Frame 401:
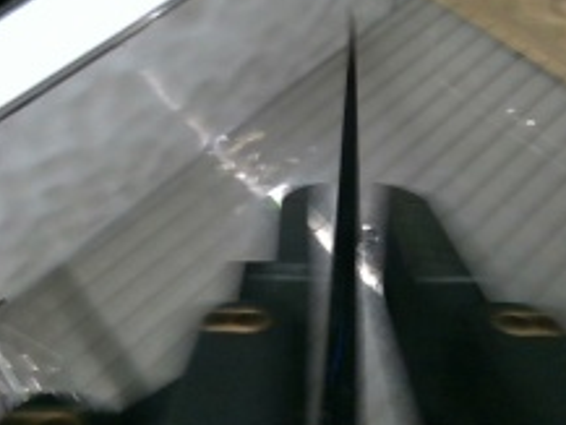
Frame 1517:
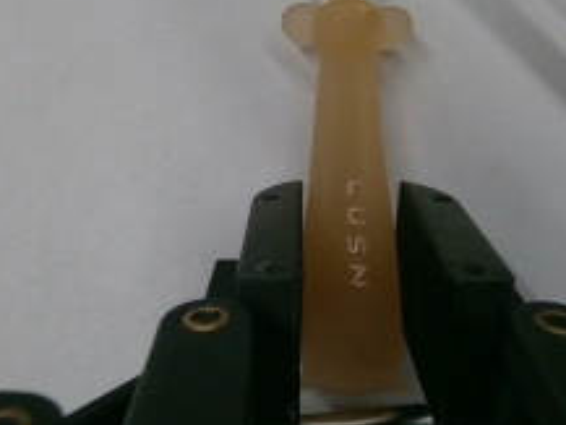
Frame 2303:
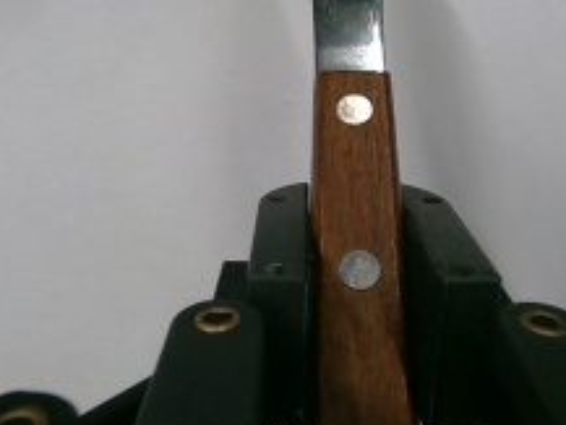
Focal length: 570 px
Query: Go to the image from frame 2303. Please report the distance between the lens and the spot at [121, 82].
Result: 18.5cm
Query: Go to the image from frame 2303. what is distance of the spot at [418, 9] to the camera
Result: 18.6cm
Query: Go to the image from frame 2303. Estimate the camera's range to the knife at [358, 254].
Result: 7.7cm
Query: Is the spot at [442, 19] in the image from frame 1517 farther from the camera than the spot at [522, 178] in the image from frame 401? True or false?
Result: false
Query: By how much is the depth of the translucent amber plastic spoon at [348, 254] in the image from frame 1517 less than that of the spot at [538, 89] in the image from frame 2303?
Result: 8.4cm
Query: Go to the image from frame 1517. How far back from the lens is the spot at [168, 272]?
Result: 11.0cm
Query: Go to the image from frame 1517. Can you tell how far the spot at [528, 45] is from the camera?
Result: 12.4cm
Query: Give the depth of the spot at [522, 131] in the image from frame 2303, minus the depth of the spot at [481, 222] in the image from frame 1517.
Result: 5.3cm
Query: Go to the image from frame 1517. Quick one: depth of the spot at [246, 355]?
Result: 6.5cm
